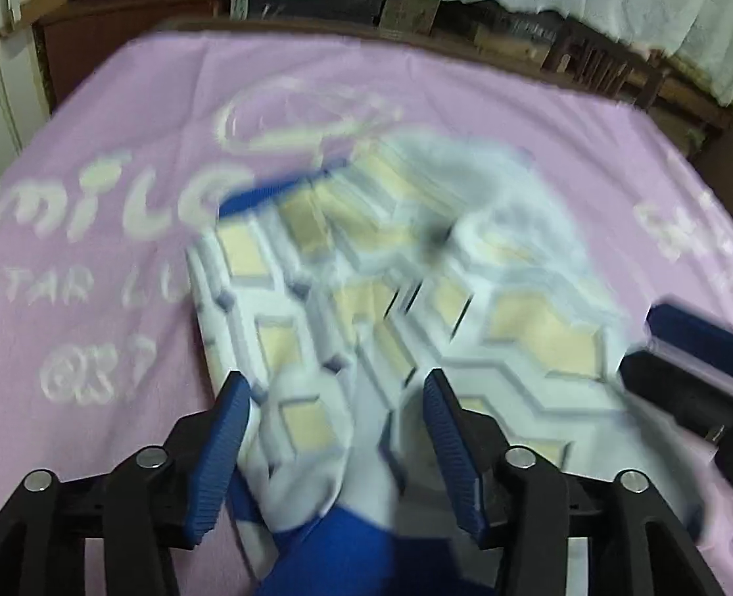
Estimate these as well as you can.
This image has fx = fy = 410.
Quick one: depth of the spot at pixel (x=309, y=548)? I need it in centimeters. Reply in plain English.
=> The distance from the camera to the spot at pixel (x=309, y=548) is 10.1 cm.
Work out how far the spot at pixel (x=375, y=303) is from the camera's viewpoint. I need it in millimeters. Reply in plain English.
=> The z-distance from the camera to the spot at pixel (x=375, y=303) is 159 mm.
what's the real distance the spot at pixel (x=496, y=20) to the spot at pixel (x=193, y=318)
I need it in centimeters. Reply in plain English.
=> Taking depth into account, the spot at pixel (x=496, y=20) and the spot at pixel (x=193, y=318) are 128.0 cm apart.
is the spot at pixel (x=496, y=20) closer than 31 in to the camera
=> No.
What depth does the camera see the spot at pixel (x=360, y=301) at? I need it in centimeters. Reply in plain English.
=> The distance from the camera to the spot at pixel (x=360, y=301) is 16.0 cm.
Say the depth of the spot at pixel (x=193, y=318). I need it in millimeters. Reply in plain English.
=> The depth of the spot at pixel (x=193, y=318) is 188 mm.
